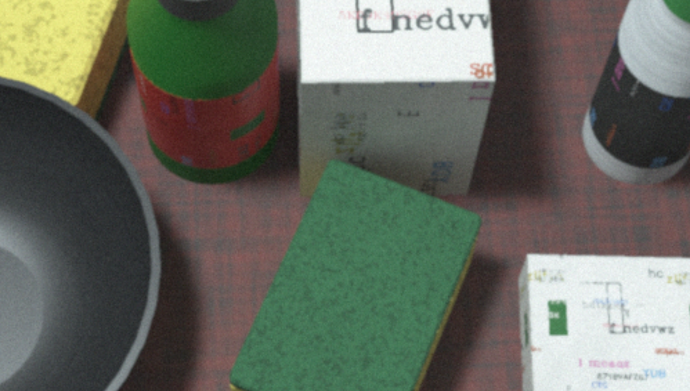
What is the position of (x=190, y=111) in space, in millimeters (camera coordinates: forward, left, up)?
(536, 54, 29)

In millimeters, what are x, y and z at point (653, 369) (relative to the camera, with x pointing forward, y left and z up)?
(540, -107, -60)

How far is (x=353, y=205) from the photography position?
1.792ft

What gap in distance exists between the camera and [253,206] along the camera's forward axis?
589 millimetres

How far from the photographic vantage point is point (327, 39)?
1.680ft

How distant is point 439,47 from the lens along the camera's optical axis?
1.680 feet

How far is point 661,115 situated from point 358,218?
0.370 ft

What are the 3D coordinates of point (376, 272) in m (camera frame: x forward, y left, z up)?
(0.536, -0.011, -0.027)

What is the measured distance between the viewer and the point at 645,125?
0.554 metres

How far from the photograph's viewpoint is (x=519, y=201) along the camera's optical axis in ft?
1.947

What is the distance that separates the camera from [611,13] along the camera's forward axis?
62.9cm

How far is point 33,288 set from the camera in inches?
22.38

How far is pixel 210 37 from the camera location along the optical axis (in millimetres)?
507
